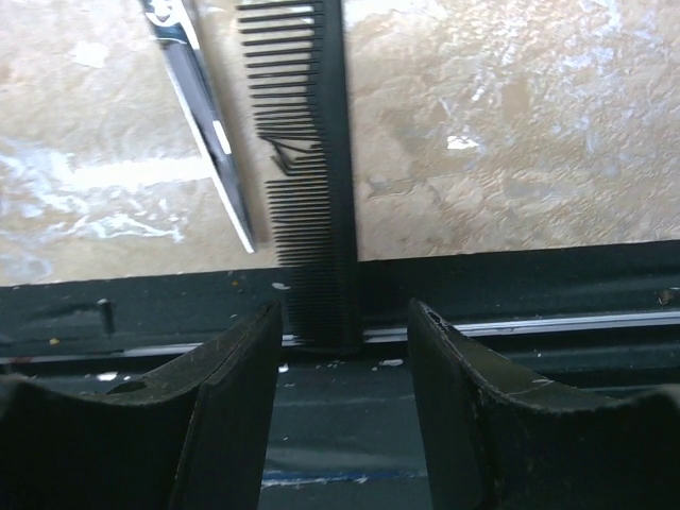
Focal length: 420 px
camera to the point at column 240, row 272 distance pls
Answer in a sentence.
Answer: The distance between the lens and the point at column 240, row 272 is 14.8 cm.
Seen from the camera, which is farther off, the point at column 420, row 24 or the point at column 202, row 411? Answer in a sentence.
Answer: Of the point at column 420, row 24 and the point at column 202, row 411, the camera is farther from the point at column 420, row 24.
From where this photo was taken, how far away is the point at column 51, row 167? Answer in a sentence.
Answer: Seen from the camera, the point at column 51, row 167 lies at a depth of 13.1 cm.
